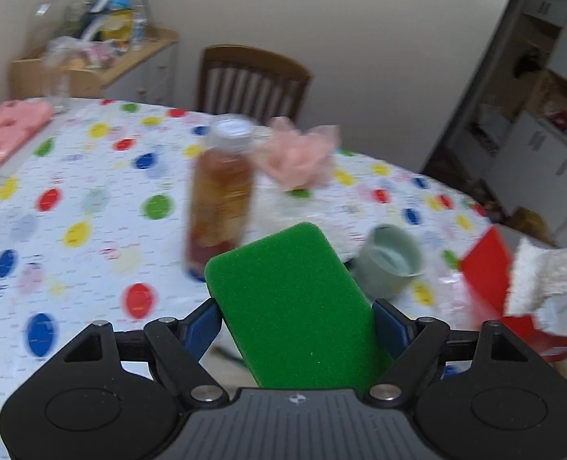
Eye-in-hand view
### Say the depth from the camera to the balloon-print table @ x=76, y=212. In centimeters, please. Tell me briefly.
36.2cm, roughly.

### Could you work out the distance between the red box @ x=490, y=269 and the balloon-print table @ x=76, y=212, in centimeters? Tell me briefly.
Straight line: 62.7cm.

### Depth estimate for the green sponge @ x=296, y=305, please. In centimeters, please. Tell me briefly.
I'd say 14.0cm.

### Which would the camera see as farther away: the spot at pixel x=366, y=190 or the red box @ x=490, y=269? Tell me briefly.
The spot at pixel x=366, y=190, I'd say.

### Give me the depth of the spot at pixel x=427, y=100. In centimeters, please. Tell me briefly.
118.0cm.

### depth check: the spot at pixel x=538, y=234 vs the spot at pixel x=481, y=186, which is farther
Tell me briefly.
I think the spot at pixel x=481, y=186.

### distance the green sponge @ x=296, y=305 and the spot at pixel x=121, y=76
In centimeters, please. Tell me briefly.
My estimate is 82.1cm.

